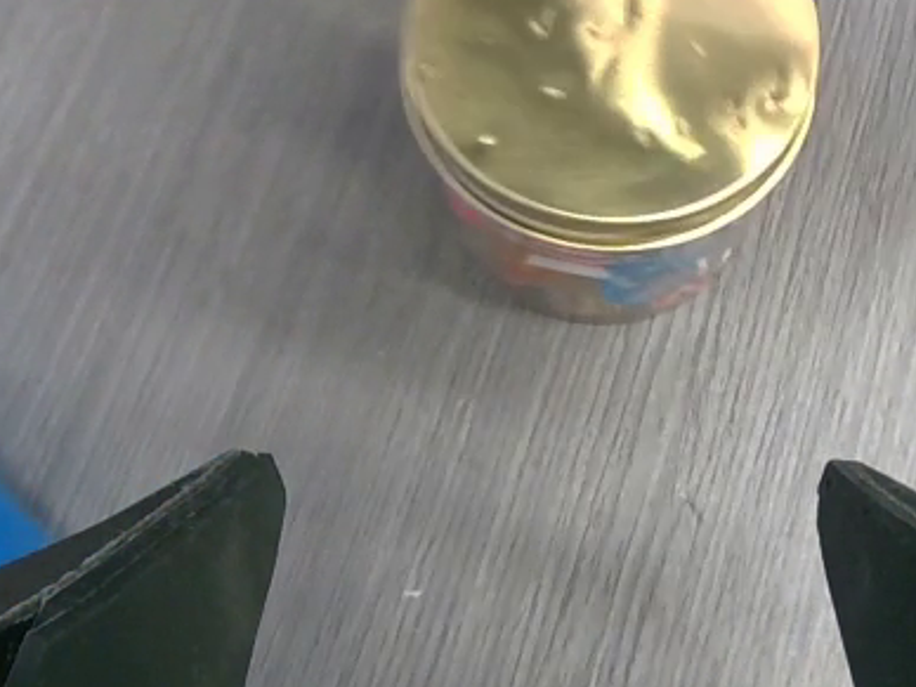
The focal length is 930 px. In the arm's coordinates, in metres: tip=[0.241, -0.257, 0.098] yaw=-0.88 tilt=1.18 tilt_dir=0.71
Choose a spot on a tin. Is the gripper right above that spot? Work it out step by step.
Tin: at (610, 67)
Where the gripper would land: (566, 539)
Error right in the image ≈ 0.012 m
Error up in the image ≈ 0.080 m
Image right, in the arm's axes = (cos(yaw), sin(yaw)) = (cos(-0.88), sin(-0.88)) = (0.637, -0.771)
Image up, in the arm's axes = (-sin(yaw), cos(yaw)) = (0.771, 0.637)
Move = error right × image right + error up × image up = 0.012 × (0.637, -0.771) + 0.080 × (0.771, 0.637) = (0.069, 0.042) m
New position = tip + move = (0.241, -0.257) + (0.069, 0.042) = (0.310, -0.215) m
Distance to move = √(0.069² + 0.042²) = 0.081 m
Lined up (within 0.02 m)? 0.081 ≥ 0.02, so no
